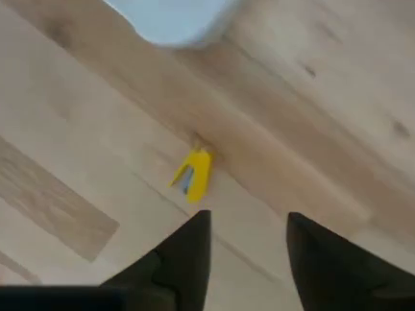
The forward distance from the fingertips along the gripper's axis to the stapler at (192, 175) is 113 mm.
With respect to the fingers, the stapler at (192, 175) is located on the left.
